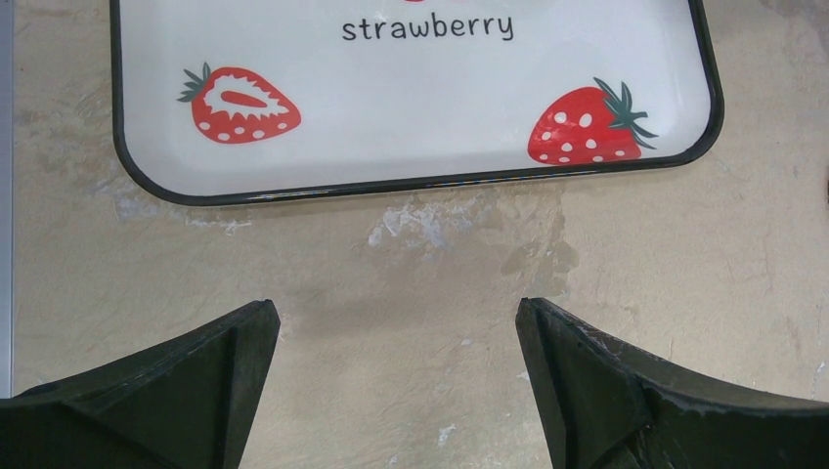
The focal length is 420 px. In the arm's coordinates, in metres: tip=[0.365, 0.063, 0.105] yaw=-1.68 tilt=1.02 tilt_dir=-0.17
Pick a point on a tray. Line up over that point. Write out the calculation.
Tray: at (288, 100)
Spot straight below the gripper: (391, 312)
Offset right in the image ≈ -0.062 m
Offset up in the image ≈ 0.121 m
Image right, in the arm's axes = (cos(yaw), sin(yaw)) = (cos(-1.68), sin(-1.68)) = (-0.109, -0.994)
Image up, in the arm's axes = (-sin(yaw), cos(yaw)) = (0.994, -0.109)
Move = offset right × image right + offset up × image up = -0.062 × (-0.109, -0.994) + 0.121 × (0.994, -0.109) = (0.127, 0.048) m
Goal = tip + move = (0.365, 0.063) + (0.127, 0.048) = (0.492, 0.111) m
Length of the move = √(0.127² + 0.048²) = 0.136 m
Already lined up (within 0.02 m)? 0.136 ≥ 0.02, so no
